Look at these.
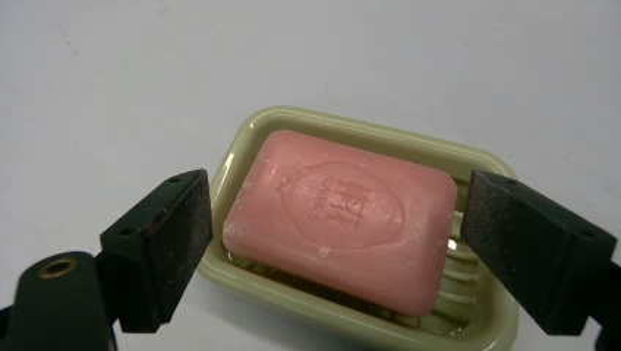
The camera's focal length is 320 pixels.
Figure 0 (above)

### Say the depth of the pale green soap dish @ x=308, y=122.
about 146 mm

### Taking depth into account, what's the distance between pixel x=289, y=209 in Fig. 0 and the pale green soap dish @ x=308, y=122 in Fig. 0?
about 49 mm

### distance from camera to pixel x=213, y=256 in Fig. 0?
about 120 mm

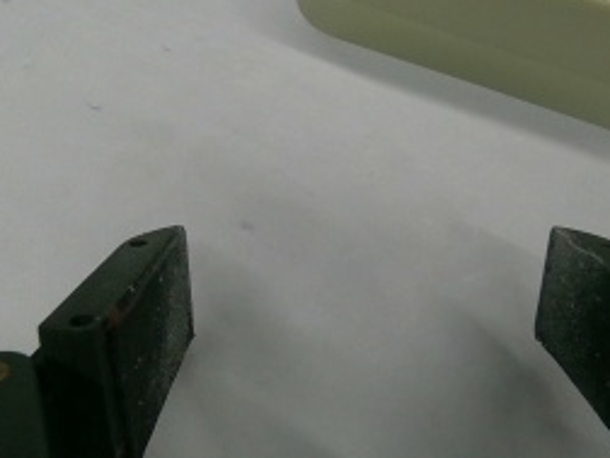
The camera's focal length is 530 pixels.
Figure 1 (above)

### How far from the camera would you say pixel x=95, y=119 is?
about 138 mm

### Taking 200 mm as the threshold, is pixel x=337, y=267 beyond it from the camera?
no

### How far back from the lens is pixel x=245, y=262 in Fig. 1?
about 118 mm

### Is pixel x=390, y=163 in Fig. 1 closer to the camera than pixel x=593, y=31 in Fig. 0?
yes

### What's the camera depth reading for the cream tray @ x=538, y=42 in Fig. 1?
about 130 mm

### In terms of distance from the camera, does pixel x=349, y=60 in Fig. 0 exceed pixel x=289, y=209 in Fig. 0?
yes

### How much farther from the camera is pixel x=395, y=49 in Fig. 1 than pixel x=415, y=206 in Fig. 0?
38 mm

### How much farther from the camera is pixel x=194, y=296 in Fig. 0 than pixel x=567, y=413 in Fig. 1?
42 mm

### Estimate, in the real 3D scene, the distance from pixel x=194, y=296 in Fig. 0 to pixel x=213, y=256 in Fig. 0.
about 38 mm

